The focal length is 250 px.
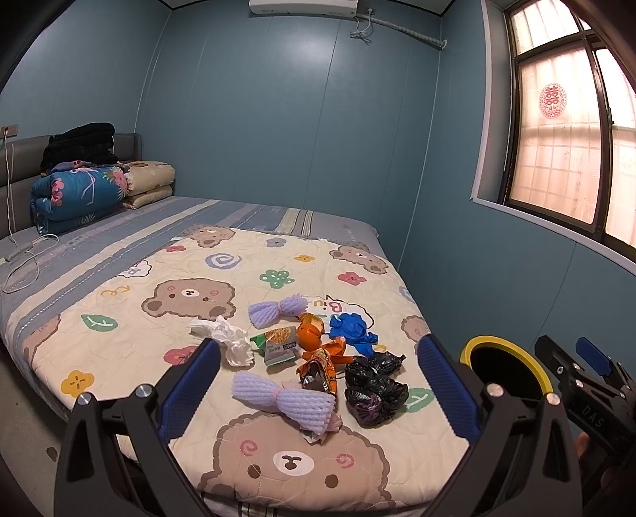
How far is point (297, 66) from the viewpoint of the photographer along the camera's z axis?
1.429 metres

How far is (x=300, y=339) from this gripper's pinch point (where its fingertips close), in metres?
0.339

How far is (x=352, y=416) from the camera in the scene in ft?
1.011

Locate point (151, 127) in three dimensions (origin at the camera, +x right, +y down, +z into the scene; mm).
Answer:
(-1595, -1366, 1635)

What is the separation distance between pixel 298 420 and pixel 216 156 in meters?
2.050

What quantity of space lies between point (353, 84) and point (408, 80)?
447mm

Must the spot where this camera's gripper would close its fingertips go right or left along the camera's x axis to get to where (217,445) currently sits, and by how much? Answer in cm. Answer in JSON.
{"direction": "left", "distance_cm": 12.4}

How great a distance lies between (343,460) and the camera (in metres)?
0.232

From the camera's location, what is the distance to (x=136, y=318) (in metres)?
0.403

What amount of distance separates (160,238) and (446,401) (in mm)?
1135

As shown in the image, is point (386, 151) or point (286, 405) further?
point (386, 151)

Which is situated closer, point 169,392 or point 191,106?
point 169,392

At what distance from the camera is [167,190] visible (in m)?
1.737

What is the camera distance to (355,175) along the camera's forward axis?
1757 millimetres

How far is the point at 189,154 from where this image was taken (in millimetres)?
1748

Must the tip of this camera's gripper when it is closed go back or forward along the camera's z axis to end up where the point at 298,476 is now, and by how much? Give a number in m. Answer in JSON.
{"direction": "forward", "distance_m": 0.074}

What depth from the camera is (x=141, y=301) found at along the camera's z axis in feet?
1.507

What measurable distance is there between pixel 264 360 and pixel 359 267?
521 millimetres

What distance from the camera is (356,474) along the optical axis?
0.211 meters

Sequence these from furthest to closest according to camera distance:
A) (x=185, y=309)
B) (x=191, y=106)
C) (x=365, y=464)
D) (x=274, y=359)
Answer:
(x=191, y=106) > (x=185, y=309) > (x=274, y=359) > (x=365, y=464)

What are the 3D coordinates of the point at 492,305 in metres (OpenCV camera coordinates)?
(0.661, 0.132, 0.749)

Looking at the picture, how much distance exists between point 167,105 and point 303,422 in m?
2.555

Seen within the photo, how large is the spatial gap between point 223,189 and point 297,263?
1.456m

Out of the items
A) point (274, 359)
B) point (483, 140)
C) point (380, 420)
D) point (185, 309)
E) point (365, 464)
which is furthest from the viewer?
point (483, 140)

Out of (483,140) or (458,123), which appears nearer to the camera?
(483,140)

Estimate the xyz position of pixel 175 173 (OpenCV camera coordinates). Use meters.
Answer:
(-1.286, -0.872, 1.817)

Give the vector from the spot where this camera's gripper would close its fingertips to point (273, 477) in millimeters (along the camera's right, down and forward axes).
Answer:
(-50, 198, 68)
